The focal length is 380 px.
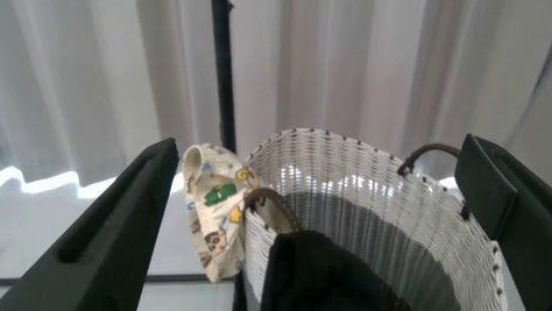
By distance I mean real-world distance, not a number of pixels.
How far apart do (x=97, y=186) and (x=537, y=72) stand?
1401 mm

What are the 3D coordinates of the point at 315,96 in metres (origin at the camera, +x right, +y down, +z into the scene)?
(0.113, -0.170, 1.076)

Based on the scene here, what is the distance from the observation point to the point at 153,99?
3.514ft

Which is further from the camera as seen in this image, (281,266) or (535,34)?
(535,34)

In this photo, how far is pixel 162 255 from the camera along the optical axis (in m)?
1.033

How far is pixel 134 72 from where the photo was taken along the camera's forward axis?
3.399 feet

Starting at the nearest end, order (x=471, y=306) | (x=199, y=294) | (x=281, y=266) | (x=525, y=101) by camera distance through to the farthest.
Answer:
1. (x=281, y=266)
2. (x=471, y=306)
3. (x=199, y=294)
4. (x=525, y=101)

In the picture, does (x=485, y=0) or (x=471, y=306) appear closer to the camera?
(x=471, y=306)

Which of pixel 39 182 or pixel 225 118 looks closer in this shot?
pixel 225 118

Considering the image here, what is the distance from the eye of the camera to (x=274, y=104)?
1.064m

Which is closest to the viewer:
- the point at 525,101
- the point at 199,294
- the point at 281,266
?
the point at 281,266

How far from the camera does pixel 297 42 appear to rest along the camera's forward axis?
1.001 metres

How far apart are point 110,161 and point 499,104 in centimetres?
121.0

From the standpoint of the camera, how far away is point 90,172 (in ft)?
3.840

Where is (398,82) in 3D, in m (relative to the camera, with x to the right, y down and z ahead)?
(0.345, -0.205, 1.040)

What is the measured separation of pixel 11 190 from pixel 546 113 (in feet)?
5.474

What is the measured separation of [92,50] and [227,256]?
2.515 feet

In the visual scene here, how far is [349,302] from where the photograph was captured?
386 millimetres

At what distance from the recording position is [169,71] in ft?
3.414

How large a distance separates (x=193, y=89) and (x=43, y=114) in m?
0.459

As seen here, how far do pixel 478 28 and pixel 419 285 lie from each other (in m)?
0.732

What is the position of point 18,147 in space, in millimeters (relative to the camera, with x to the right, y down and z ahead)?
(-776, -25, 1152)

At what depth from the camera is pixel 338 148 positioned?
29.25 inches
